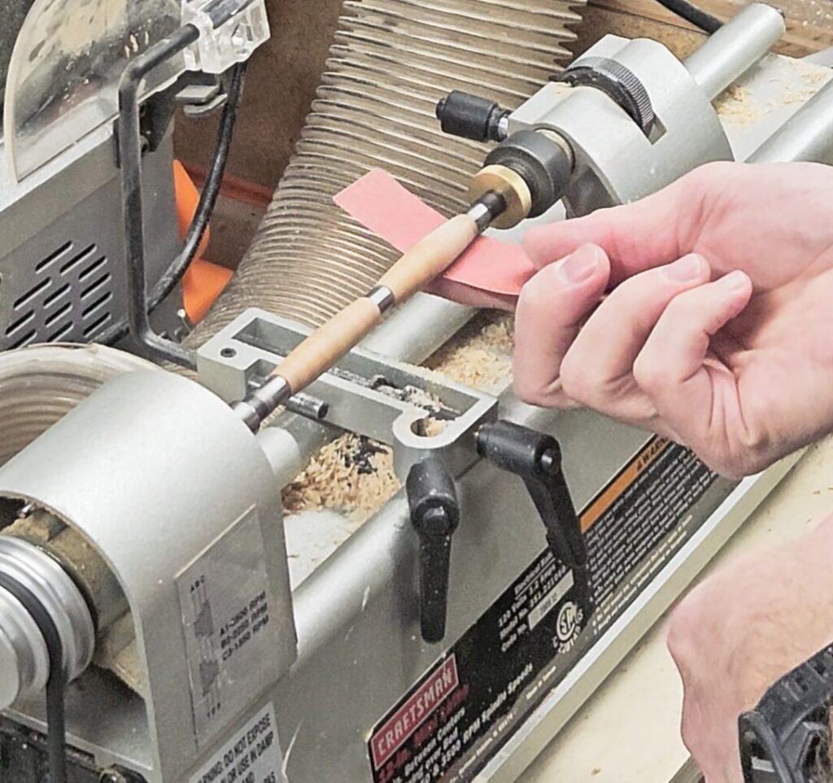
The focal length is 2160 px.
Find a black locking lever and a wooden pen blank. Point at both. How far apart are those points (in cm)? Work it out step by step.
Black locking lever: at (542, 491), depth: about 78.5 cm
Wooden pen blank: at (368, 310), depth: about 77.6 cm
Gap across the image: about 9.1 cm
Depth gap = 78.5 - 77.6 = 0.9 cm
Total distance = sqrt(gap across the image^2 + depth gap^2) = sqrt(9.1^2 + 0.9^2) = 9.1 cm
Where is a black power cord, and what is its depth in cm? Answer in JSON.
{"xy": [199, 212], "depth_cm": 99.8}
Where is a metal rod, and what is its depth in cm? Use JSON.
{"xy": [136, 195], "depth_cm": 88.6}
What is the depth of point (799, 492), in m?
1.03
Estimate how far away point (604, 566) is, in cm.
90.9
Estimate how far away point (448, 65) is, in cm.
100.4
